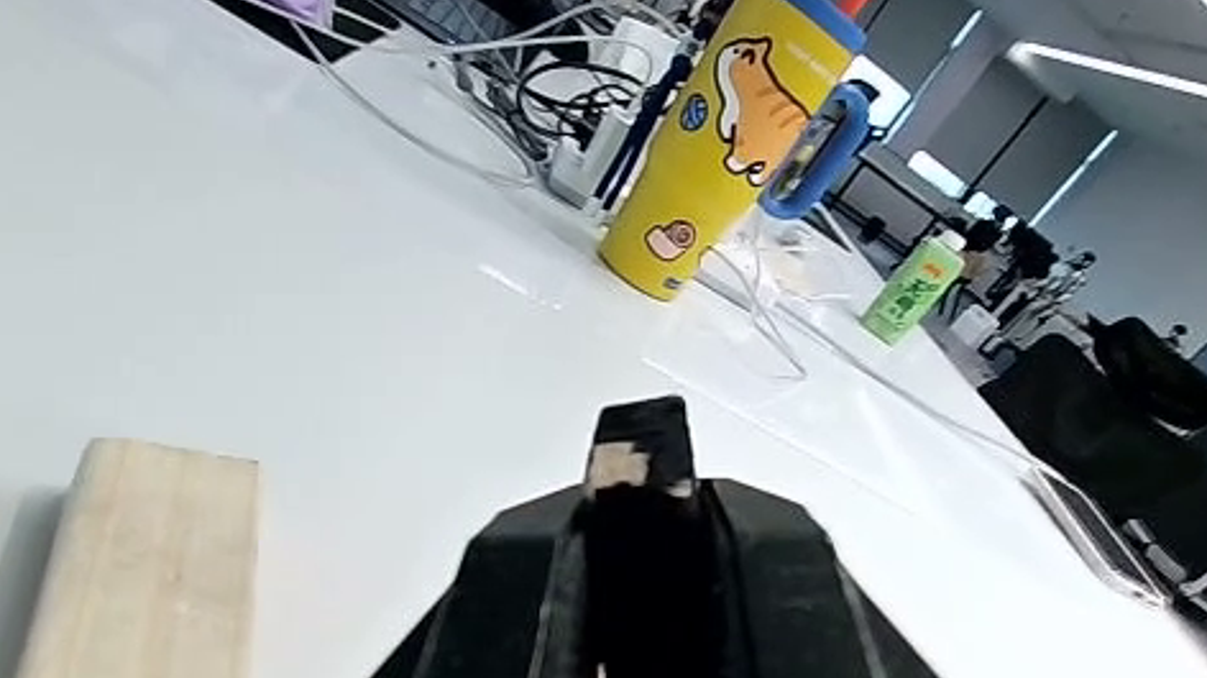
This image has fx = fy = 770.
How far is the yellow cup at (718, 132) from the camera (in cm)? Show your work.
Physical size: about 7.7 cm
Endpoints: (673, 108), (776, 165)
Apparent size = sqrt((776 - 673)^2 + (165 - 108)^2) = 118 px
Depth = focal length * physical size / apparent size = 770 * 7.7 / 118 = 50.2 cm
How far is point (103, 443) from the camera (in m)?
0.169
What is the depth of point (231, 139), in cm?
35.6
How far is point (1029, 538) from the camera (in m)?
0.625
